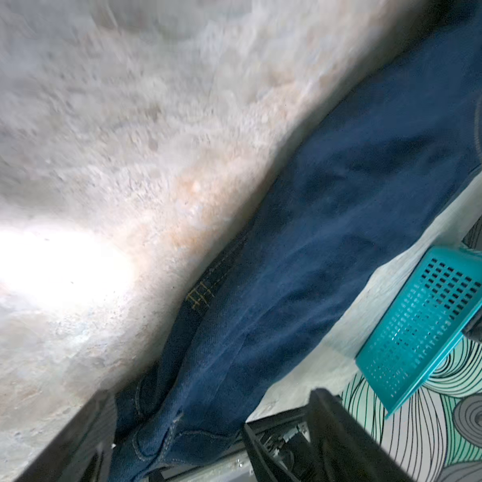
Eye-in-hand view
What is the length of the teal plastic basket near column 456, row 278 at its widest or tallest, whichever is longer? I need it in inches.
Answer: 12.2 inches
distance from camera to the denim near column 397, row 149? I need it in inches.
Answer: 7.5 inches
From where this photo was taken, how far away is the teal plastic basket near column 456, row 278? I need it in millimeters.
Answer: 430 millimeters
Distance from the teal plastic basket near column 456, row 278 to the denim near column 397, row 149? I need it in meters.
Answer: 0.372 meters
